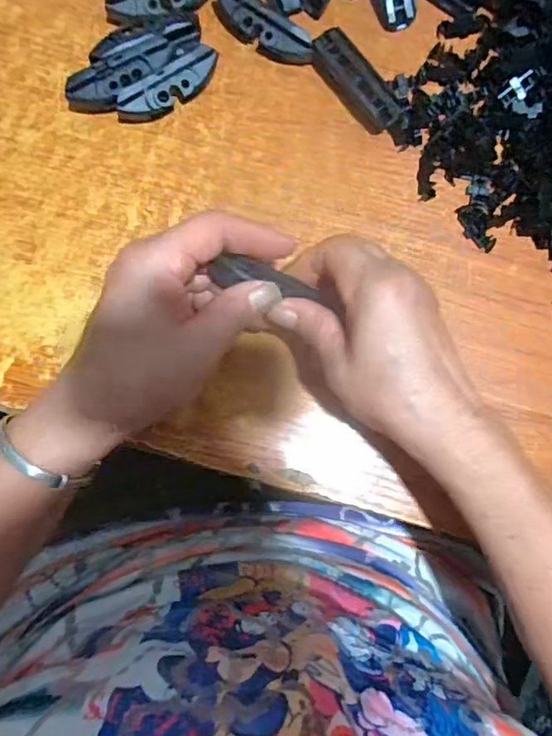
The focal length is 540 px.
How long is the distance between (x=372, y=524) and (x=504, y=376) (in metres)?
0.15

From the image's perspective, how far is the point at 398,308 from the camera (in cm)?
25.6

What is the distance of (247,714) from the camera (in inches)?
8.50

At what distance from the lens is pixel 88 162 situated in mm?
359

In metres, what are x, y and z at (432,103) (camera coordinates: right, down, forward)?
(0.105, -0.177, 0.357)

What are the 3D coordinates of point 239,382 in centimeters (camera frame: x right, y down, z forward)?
(-2.3, 0.9, 34.7)

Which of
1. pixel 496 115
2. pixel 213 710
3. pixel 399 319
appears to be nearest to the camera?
pixel 213 710

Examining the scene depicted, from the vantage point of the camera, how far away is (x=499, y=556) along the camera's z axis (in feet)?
0.84

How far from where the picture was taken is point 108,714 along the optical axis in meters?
0.21

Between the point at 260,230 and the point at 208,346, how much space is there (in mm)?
66

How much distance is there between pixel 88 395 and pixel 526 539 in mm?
219

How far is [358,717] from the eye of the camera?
217 mm

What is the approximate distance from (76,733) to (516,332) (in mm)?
321

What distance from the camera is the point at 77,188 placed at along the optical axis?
0.36 m

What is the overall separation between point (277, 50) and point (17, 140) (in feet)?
0.59

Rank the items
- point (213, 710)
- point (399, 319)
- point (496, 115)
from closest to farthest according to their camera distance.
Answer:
point (213, 710) < point (399, 319) < point (496, 115)

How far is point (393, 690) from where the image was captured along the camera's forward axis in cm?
24.0

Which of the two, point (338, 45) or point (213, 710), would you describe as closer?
point (213, 710)

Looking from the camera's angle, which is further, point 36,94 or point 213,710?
point 36,94

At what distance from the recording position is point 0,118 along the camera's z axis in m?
0.36

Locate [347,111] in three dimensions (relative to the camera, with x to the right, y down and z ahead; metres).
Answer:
(0.049, -0.173, 0.363)

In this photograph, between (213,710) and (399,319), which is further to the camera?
(399,319)

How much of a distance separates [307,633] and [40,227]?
290mm
